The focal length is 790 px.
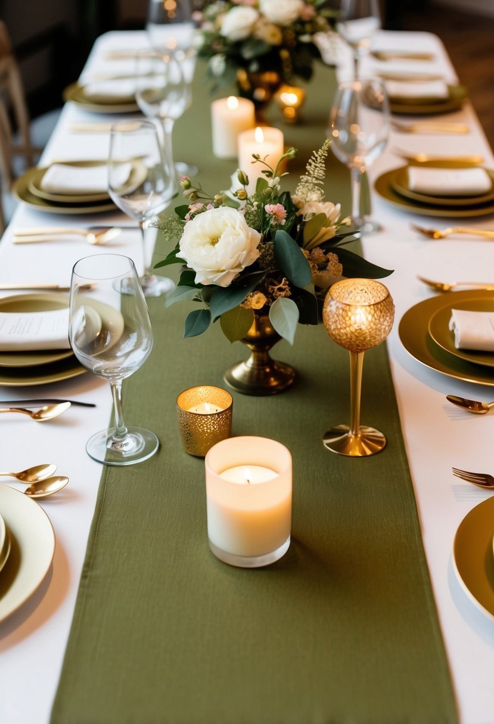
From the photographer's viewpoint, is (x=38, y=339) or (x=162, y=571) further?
(x=38, y=339)

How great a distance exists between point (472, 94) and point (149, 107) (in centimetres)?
448

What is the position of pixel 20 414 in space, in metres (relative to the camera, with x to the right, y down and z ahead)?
(-0.31, 0.07, 1.07)

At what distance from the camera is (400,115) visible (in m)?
2.22

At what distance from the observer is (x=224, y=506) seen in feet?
2.57

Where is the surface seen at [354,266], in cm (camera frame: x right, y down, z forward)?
(14, -13, 103)

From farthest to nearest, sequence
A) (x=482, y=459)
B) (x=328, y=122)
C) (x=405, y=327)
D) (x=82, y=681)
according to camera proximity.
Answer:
1. (x=328, y=122)
2. (x=405, y=327)
3. (x=482, y=459)
4. (x=82, y=681)

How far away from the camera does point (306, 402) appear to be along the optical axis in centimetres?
111

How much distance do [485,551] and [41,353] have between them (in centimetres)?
68

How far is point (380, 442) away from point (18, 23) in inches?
165

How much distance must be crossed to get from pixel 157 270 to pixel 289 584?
851 mm

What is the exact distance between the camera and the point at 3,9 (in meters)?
4.24

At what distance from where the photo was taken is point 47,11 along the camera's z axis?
4582 millimetres

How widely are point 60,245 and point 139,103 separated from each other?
0.55 meters

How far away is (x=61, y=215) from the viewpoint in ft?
5.53

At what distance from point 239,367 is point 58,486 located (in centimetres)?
34

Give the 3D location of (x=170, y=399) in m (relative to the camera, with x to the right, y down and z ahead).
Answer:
(-0.11, 0.05, 1.12)

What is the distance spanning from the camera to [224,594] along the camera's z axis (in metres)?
0.78

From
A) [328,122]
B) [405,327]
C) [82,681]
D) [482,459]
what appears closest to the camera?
[82,681]

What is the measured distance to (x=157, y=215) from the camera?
1.44 m

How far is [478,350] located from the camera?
1.14m

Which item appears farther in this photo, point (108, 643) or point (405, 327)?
point (405, 327)
